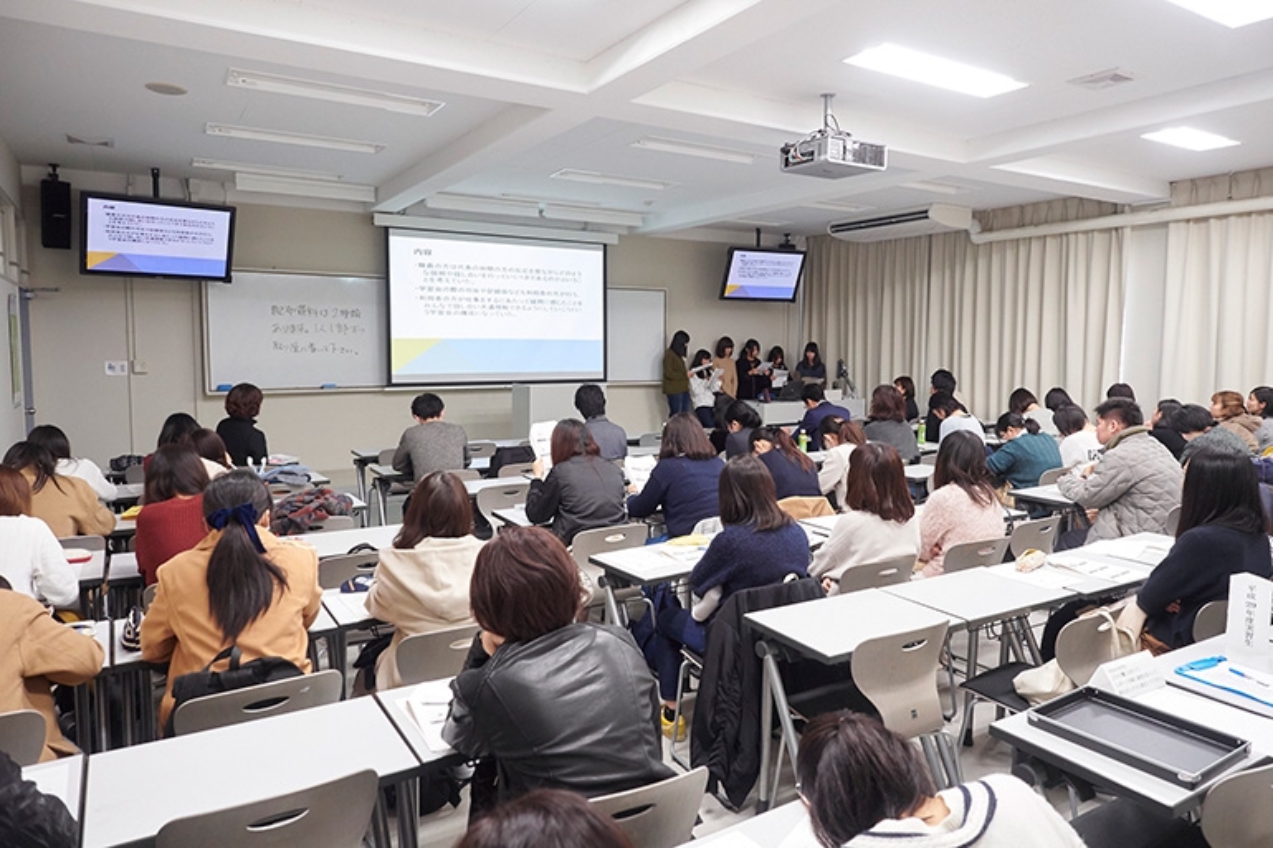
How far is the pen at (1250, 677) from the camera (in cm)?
209.2
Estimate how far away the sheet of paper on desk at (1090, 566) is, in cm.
326.8
